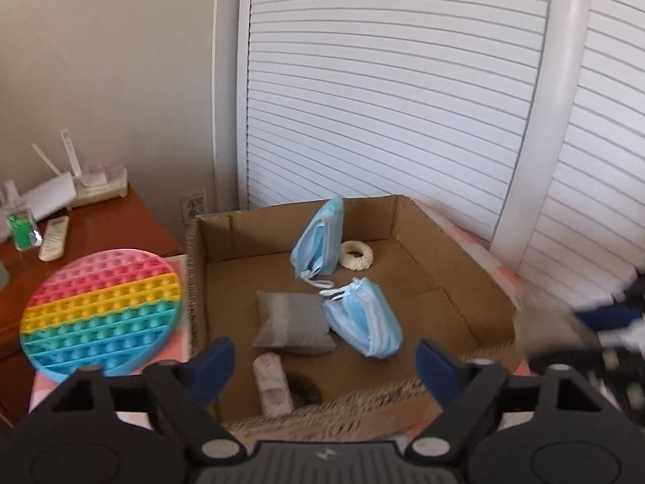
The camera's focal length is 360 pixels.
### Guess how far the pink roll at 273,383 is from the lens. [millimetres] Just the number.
250

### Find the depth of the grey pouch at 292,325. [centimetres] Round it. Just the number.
29

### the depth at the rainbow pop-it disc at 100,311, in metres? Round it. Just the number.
0.32

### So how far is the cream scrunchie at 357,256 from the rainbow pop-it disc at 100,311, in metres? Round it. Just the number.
0.30

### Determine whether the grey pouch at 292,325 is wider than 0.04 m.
yes

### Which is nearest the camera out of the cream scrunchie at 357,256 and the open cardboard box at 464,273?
open cardboard box

